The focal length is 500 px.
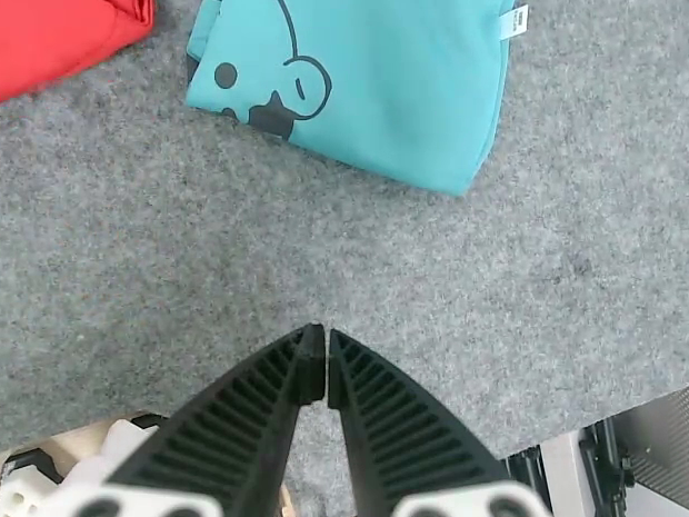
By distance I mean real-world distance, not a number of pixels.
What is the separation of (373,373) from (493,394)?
8.21 inches

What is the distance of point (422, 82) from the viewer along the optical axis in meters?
0.243

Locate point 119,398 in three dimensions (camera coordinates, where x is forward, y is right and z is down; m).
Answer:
(0.242, -0.107, 0.067)

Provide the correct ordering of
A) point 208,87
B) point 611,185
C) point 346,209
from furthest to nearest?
point 611,185
point 346,209
point 208,87

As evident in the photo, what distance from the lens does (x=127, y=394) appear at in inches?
9.56

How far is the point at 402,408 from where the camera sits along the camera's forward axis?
99mm

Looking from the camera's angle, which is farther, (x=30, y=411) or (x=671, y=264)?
(x=671, y=264)

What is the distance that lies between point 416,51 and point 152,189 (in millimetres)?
143

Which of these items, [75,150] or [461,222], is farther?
[461,222]

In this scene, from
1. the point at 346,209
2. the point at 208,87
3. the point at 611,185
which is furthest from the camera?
the point at 611,185

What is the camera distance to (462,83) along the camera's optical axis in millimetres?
246

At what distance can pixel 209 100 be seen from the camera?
0.224 meters

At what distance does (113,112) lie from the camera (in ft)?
0.767

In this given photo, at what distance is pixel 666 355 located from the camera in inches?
12.98

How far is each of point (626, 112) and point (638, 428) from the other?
2.432ft

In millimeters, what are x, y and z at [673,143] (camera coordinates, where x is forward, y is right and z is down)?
(321, 210, -73)

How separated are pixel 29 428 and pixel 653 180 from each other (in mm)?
374

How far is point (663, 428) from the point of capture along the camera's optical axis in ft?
2.680

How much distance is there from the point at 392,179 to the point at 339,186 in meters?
0.030

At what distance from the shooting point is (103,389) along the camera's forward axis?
0.240 meters

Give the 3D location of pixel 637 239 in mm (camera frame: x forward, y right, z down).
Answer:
(319, 185, -12)

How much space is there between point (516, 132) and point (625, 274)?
4.57 inches
